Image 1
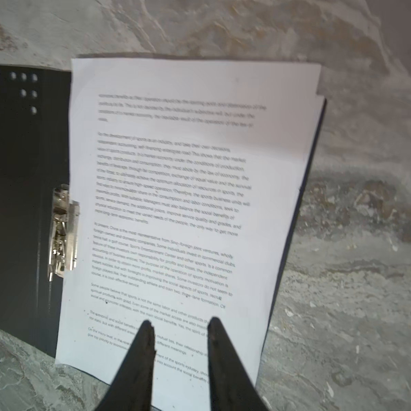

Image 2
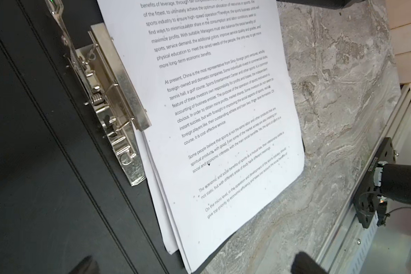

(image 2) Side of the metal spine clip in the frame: left.
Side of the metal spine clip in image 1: left.
